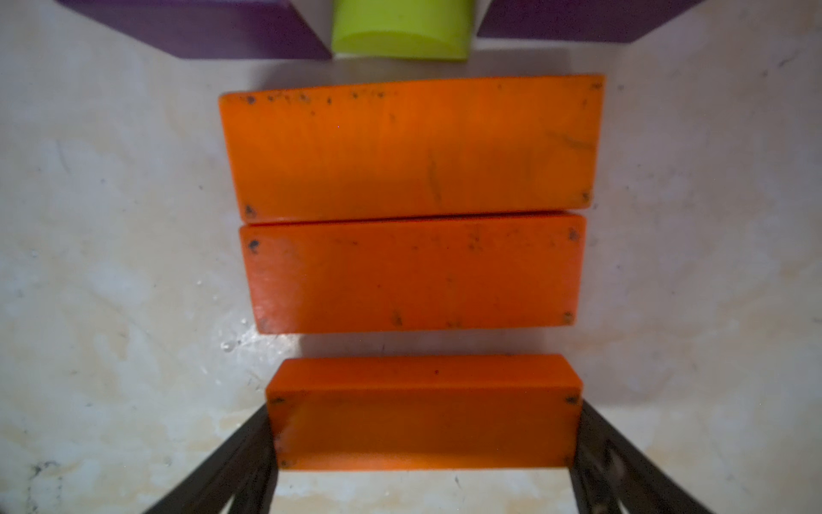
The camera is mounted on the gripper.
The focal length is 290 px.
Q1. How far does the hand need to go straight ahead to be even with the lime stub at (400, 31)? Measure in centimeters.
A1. 1.3 cm

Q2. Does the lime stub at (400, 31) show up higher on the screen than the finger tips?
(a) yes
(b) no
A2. (a) yes

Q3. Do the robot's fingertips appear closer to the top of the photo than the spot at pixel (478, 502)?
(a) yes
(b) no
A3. (a) yes

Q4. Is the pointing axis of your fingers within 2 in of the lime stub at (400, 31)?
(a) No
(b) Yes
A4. (a) No

